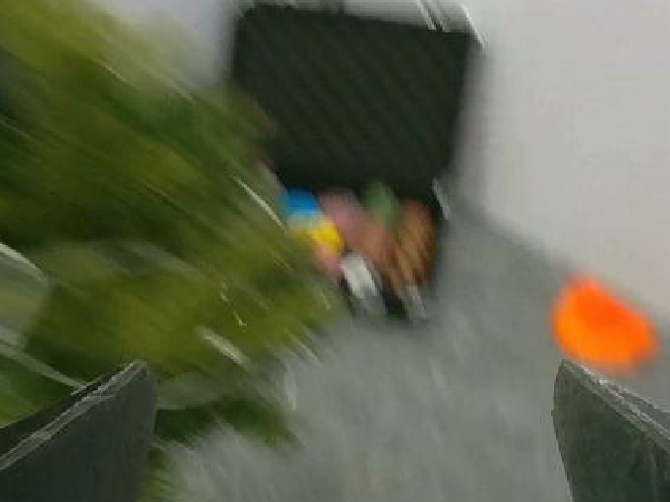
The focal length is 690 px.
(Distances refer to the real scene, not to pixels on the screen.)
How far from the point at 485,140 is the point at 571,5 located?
18.9 cm

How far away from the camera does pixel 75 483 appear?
107 millimetres

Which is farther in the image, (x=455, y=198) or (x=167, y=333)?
(x=455, y=198)

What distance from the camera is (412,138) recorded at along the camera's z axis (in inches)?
33.06

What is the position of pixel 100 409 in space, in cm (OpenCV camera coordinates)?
(-4.1, 2.8, 11.8)

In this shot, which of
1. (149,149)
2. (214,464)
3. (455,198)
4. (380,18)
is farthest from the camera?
(455,198)

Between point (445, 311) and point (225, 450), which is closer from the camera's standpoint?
point (225, 450)

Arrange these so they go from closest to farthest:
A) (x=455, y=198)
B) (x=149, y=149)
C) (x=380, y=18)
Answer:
(x=149, y=149) → (x=380, y=18) → (x=455, y=198)

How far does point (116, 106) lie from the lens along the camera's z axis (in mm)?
214

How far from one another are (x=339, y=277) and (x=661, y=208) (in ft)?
1.12

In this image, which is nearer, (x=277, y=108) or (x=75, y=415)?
(x=75, y=415)

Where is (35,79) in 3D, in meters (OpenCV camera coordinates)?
(-0.088, -0.050, 0.208)

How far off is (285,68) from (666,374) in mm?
553

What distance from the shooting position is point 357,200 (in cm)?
86.0

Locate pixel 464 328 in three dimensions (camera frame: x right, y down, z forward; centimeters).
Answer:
(13.5, 8.1, 70.3)

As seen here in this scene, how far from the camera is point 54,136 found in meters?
0.21

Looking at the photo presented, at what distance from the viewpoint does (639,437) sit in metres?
0.10

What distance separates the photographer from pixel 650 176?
2.289ft

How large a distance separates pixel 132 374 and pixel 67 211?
0.10 m

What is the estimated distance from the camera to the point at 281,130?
34.25 inches

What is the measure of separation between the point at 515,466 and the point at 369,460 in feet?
0.40

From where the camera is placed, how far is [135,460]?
0.14m

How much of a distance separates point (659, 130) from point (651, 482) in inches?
26.08
